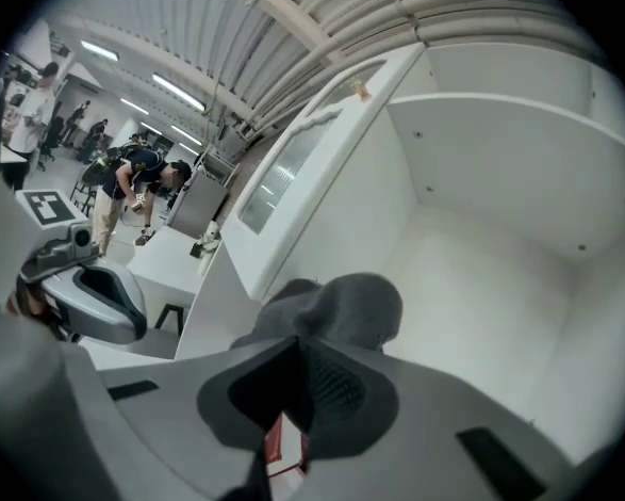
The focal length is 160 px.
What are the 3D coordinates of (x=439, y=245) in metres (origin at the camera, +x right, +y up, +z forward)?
(0.260, 0.012, 0.285)

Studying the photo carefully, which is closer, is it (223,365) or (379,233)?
(223,365)

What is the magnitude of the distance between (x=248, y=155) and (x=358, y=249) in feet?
10.728

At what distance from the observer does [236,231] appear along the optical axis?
11.08 inches

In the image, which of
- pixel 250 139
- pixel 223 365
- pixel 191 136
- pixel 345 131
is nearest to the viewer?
pixel 223 365

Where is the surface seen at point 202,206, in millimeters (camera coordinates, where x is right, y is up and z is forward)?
(-1505, 625, 1917)

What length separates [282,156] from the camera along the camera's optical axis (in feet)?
1.040

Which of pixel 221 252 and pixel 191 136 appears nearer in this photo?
pixel 221 252

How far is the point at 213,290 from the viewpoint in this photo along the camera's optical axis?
0.411 m

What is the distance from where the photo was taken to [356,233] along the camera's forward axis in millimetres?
233

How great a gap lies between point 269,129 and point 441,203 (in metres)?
2.745

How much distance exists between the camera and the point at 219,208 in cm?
216.3

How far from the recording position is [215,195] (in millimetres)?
1998

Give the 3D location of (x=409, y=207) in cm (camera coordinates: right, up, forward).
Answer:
(21.1, 9.5, 31.8)

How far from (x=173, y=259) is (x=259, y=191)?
1.231 m

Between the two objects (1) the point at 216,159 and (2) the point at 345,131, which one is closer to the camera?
(2) the point at 345,131

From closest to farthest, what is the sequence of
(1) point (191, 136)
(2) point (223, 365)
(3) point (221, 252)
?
(2) point (223, 365), (3) point (221, 252), (1) point (191, 136)

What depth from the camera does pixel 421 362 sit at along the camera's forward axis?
22.5cm

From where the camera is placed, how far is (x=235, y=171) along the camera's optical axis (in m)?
2.519

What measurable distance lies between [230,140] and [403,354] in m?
4.377

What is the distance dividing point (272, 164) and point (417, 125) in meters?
0.292

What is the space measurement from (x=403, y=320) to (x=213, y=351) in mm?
621

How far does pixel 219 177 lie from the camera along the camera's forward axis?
283.9 centimetres
